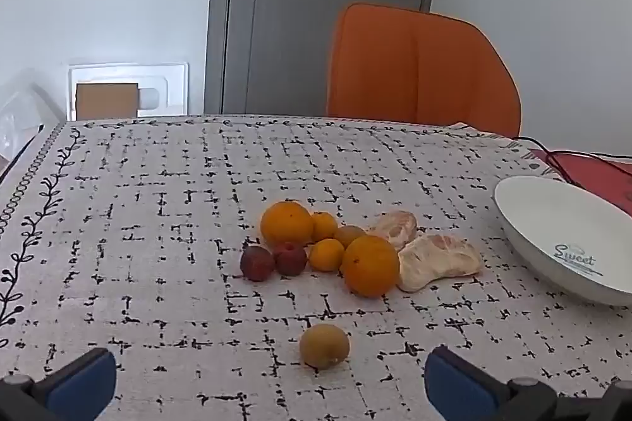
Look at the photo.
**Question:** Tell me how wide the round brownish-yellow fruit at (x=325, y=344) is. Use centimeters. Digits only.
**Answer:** 2.9

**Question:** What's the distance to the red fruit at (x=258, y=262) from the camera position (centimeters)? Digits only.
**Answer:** 32.1

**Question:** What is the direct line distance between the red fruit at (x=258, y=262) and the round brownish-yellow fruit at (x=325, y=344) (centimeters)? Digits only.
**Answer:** 8.6

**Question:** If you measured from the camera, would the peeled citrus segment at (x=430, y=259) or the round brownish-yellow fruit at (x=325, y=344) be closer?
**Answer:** round brownish-yellow fruit

